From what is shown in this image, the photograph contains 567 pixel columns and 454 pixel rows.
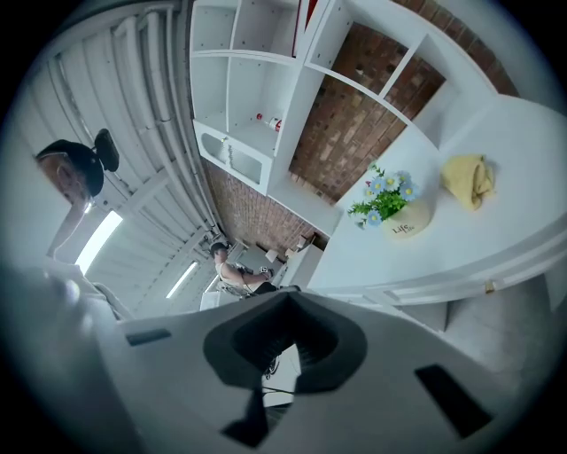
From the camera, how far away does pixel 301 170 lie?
0.970 m

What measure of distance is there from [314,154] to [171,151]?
5.925 ft

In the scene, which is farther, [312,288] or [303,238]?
[303,238]

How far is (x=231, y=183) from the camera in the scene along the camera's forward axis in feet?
5.356

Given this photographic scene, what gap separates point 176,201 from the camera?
200.9 cm

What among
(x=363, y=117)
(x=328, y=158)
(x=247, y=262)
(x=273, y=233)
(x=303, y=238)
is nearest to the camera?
(x=363, y=117)

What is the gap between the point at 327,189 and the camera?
974 mm

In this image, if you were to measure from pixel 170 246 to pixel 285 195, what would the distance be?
10.211 ft

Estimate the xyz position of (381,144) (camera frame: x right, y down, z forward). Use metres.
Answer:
(0.496, -0.425, 0.559)

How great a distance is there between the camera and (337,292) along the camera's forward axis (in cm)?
50.8

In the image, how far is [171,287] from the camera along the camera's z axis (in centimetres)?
254.2

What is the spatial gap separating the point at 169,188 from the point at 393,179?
2.616 meters

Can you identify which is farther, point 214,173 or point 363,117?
point 214,173

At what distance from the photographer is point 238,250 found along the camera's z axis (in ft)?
11.235

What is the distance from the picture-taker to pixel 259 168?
0.740 m

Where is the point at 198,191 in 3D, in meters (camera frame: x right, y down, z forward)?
(-1.455, -0.551, 1.926)

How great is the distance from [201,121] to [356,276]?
1.141m

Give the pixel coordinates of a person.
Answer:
(232, 271)
